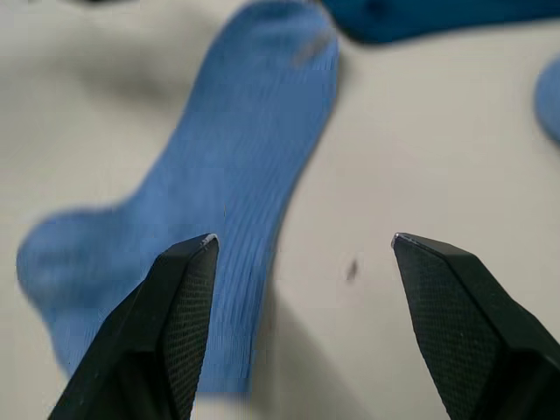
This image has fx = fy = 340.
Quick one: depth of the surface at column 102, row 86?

Around 22.2 cm

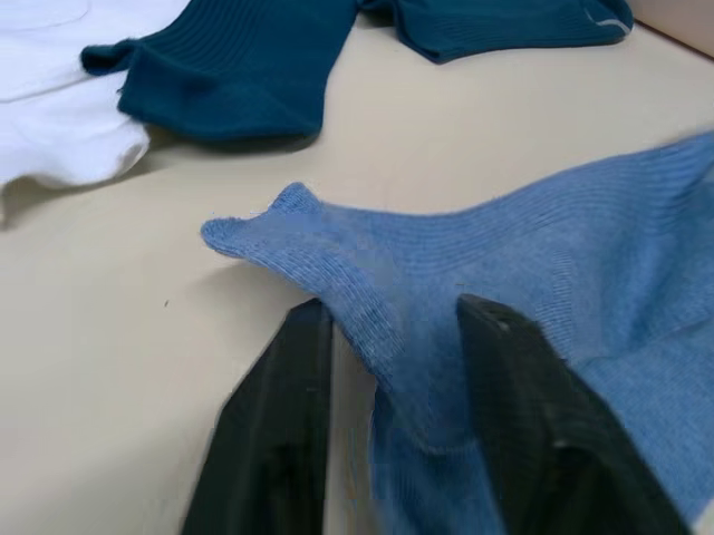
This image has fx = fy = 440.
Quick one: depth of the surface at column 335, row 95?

Around 21.1 cm

